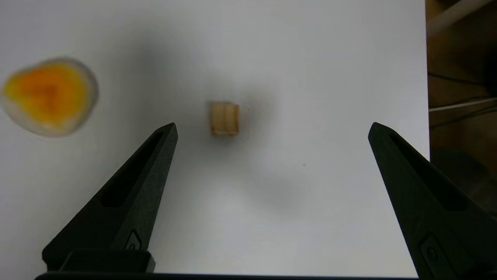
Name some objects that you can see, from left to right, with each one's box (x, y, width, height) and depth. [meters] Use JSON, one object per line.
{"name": "orange and white object", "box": [0, 58, 98, 79], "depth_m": 0.195}
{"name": "small wooden block", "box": [211, 102, 29, 34], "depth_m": 0.226}

